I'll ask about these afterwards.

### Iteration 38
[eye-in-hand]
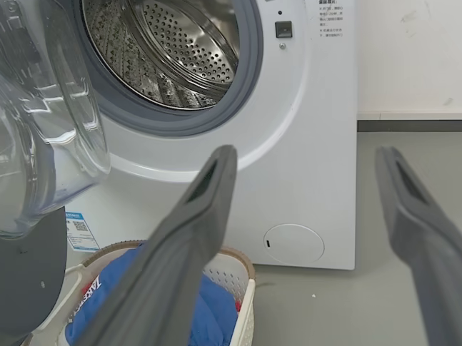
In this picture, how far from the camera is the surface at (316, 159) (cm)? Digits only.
53.6

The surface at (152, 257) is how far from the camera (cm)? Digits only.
8.1

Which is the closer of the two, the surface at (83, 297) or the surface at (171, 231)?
surface at (171, 231)


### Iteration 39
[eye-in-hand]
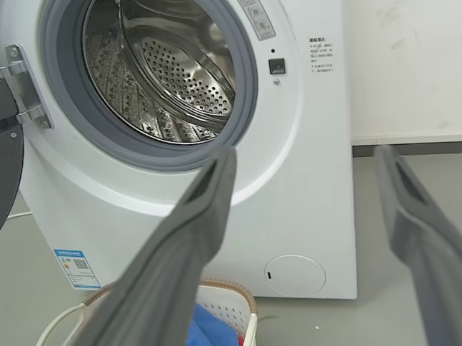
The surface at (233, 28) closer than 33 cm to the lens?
no

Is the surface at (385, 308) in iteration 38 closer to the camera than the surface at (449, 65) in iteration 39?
yes

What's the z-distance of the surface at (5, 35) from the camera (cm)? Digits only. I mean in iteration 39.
58.7

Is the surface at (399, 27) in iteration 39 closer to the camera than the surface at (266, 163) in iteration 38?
no

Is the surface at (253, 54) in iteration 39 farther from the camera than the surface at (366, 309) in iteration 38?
no

